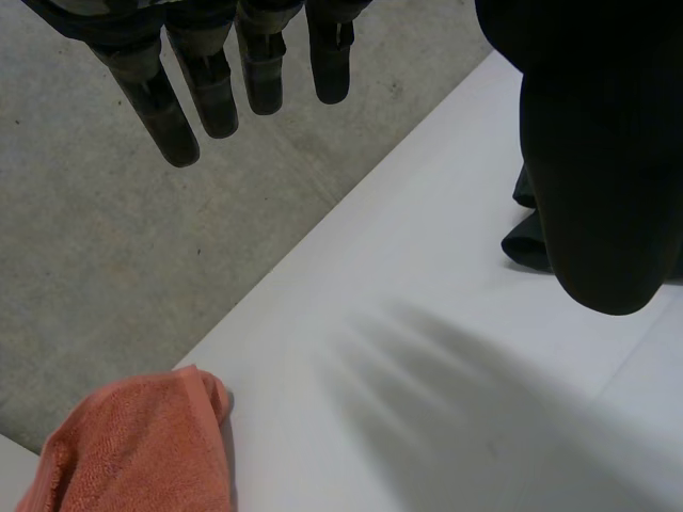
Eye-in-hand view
<question>Is the point at (184,447) or is the point at (492,386) the farther one from the camera?</question>
<answer>the point at (184,447)</answer>
<question>What's the z-distance of the orange towel at (139,447) from the camera?</question>
<answer>11.7 inches</answer>
<question>Looking at this photo, is the point at (398,96) farther from the camera than the point at (331,346)?</question>
<answer>yep</answer>
